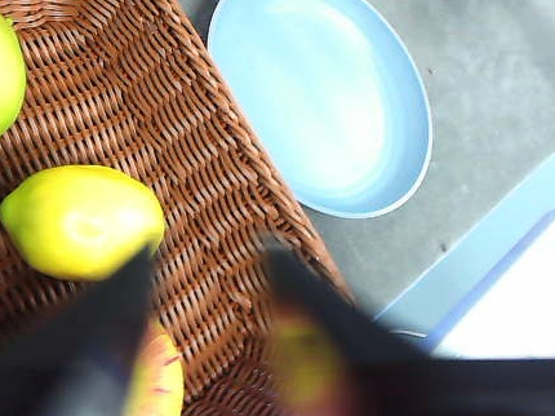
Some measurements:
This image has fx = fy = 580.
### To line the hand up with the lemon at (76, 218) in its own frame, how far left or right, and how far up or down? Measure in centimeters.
Shift 6.0cm to the left and 5.8cm down.

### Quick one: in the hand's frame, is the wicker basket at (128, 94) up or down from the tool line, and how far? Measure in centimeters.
Move the gripper 3.5cm down.

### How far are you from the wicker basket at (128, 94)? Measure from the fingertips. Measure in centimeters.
23.9cm away.

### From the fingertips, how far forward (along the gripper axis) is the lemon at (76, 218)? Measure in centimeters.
11.7cm.

